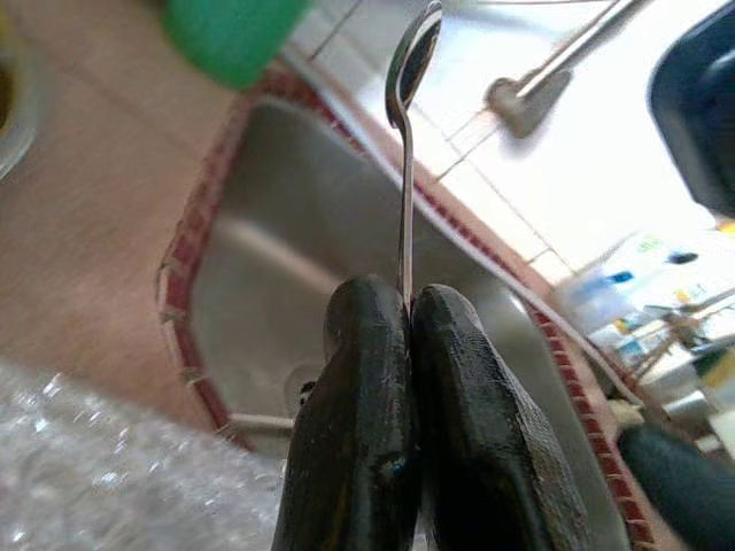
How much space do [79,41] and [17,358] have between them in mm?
159

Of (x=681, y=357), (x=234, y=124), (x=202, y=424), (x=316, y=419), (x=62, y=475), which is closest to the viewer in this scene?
(x=316, y=419)

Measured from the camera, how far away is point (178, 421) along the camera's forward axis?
0.391 ft

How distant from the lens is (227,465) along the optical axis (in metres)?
0.118

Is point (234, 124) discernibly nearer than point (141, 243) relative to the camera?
No

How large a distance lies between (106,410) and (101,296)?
0.045 m

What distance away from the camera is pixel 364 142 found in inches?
16.04

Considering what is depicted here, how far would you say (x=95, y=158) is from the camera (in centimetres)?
16.7

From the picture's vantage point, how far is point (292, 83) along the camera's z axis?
0.368m

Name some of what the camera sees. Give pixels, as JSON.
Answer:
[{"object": "metal spoon", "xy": [404, 172]}]

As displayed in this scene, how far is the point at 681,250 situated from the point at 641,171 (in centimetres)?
12.3

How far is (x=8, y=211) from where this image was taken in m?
0.130

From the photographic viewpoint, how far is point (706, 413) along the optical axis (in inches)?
30.73

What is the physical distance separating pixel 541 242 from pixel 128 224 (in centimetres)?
55.6

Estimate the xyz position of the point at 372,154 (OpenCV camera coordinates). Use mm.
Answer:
(3, -113, 416)

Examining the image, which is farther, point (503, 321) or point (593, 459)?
point (503, 321)

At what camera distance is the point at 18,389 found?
0.096 meters

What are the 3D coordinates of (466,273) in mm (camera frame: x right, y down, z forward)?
(109, -7, 517)
